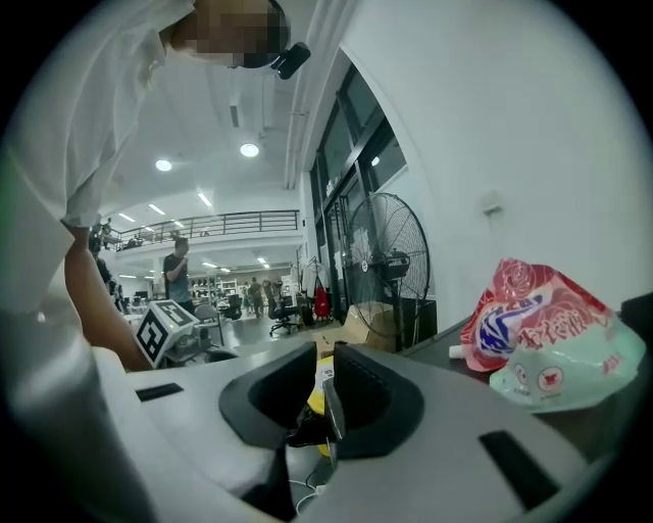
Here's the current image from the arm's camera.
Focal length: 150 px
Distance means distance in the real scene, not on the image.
<question>How much is the distance from point (239, 334) to point (374, 135)? No need to be exact.</question>
<answer>4.5 m</answer>
<question>Estimate the camera's range to point (324, 180). No need to be exact.</question>
<answer>3.7 m</answer>
<question>What's the depth to point (275, 138)? No need to be exact.</question>
<answer>3.7 m</answer>
<question>Looking at this photo, is point (239, 334) farther from the camera than point (366, 156)?</question>
<answer>yep</answer>
